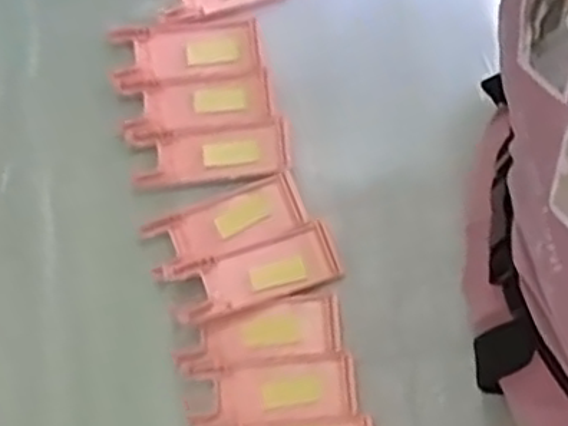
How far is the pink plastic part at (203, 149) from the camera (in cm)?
56.0
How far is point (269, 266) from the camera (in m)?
0.53
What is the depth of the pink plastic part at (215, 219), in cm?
54.4
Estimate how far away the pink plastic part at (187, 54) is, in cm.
58.3
